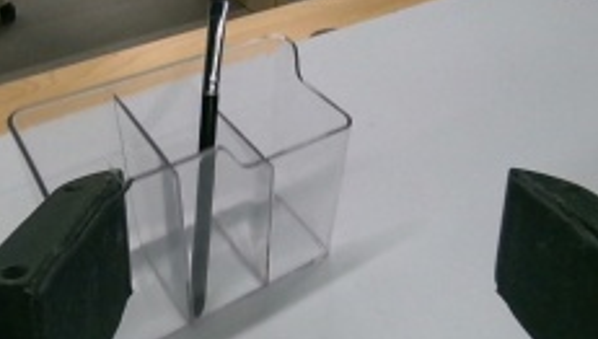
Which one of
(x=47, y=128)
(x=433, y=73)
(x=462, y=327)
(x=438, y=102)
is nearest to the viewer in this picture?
(x=47, y=128)

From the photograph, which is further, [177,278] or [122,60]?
[122,60]

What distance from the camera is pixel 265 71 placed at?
269 millimetres

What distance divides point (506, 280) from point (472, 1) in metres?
0.496

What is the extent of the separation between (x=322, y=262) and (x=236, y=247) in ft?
0.214

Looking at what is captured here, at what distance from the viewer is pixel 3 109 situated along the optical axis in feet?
1.326

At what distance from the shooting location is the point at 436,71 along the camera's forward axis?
1.469 feet

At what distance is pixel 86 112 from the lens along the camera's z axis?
0.223 metres

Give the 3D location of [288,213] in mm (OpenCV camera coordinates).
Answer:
(-5, 20, 251)

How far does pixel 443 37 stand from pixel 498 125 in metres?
0.126

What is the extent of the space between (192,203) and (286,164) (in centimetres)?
4.3

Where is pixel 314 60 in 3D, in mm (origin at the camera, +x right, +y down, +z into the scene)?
(11, -86, 448)

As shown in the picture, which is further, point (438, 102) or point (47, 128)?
point (438, 102)

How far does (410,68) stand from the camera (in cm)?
44.8

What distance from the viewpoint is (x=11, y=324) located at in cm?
6.4

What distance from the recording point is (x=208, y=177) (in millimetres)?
205

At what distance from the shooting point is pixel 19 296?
0.063 metres

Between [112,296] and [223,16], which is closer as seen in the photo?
[112,296]

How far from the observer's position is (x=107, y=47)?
1628mm

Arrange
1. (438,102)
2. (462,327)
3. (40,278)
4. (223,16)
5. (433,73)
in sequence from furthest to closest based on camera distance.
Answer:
(433,73) > (438,102) > (462,327) > (223,16) > (40,278)

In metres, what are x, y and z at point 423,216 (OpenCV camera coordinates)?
(0.070, 0.026, 0.325)

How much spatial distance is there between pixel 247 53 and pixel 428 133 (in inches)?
6.68

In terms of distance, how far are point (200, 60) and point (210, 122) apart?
0.093 feet
